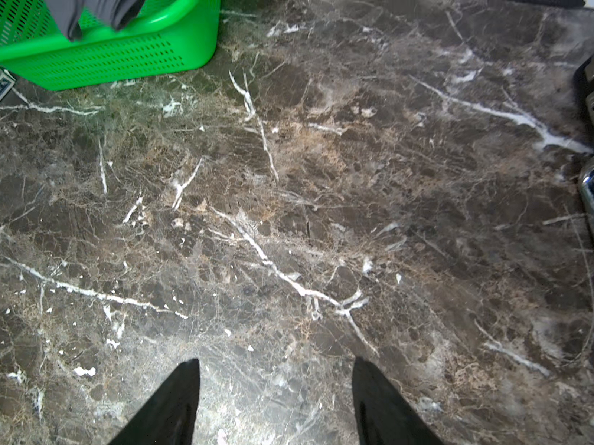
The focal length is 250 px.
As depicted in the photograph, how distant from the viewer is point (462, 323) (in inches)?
9.36

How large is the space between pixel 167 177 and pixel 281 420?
0.29m

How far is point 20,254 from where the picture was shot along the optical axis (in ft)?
1.06

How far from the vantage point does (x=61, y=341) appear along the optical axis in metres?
0.28

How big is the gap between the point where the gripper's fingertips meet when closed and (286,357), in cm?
17.0

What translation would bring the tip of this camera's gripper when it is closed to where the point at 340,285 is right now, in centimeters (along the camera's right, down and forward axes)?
(5.2, 0.7, 16.4)

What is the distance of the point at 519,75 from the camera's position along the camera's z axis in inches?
11.30

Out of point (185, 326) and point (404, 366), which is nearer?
point (404, 366)

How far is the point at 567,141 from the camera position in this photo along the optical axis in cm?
26.5

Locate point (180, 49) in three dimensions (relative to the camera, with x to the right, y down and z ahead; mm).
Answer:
(-150, -207, 310)

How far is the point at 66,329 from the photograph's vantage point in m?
0.29

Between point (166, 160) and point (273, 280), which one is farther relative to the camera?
point (166, 160)

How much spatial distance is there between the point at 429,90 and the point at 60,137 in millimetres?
531

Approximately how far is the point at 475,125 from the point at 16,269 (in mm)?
609

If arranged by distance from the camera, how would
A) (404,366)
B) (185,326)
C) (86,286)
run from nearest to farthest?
1. (404,366)
2. (185,326)
3. (86,286)

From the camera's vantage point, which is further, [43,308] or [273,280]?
[43,308]

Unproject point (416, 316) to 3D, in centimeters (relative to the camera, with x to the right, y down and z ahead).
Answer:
(11.0, 8.1, 24.3)

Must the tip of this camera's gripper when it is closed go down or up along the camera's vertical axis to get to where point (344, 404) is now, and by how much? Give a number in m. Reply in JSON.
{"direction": "down", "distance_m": 0.104}

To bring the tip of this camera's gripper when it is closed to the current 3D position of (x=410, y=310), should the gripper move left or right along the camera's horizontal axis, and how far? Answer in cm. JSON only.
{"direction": "right", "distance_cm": 11.4}

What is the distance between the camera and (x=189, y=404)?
0.08 metres

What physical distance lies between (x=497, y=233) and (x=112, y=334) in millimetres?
423

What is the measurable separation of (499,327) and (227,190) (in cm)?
29.5

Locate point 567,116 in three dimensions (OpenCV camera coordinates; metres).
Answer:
(0.259, -0.096, 0.270)

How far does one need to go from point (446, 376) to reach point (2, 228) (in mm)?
606

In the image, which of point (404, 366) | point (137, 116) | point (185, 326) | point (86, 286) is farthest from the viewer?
point (137, 116)

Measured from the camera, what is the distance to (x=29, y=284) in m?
0.31

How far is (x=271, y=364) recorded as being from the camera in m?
0.25
